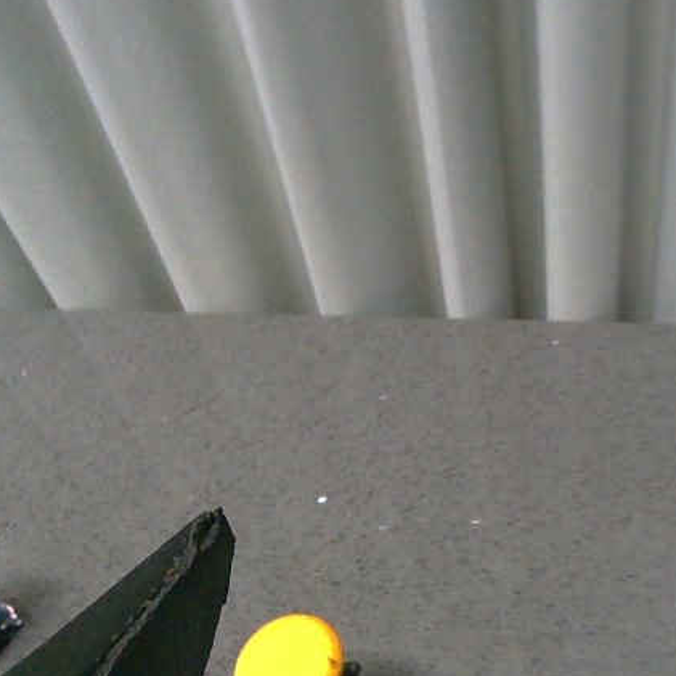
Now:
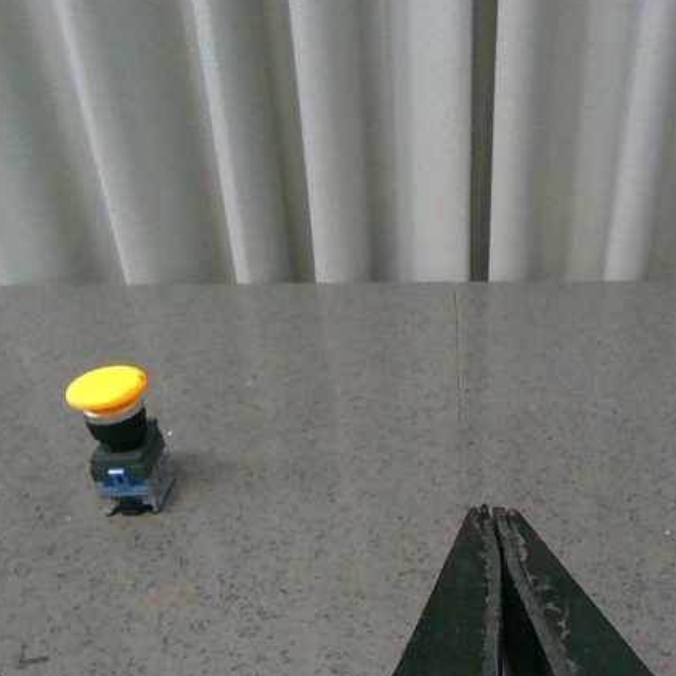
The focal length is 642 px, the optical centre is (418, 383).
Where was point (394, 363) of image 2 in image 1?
out of view
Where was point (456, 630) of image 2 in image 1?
on the gripper
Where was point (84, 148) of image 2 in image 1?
[270, 159]
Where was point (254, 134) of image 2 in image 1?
[476, 133]
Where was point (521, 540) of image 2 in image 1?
on the gripper
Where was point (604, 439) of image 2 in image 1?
out of view
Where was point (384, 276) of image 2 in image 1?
[639, 307]
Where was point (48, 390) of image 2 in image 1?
[234, 508]
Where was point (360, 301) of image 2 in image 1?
[614, 363]
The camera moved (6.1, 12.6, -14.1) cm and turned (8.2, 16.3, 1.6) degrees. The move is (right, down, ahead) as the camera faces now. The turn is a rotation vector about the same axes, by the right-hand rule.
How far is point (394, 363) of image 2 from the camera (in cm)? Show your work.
Same point in image 1: out of view, so can't triangulate
Estimated depth ≈ 49.6 cm
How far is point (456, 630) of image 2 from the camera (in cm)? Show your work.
Same point in image 1: it moves with the camera, so can't triangulate
Estimated depth ≈ 7.1 cm
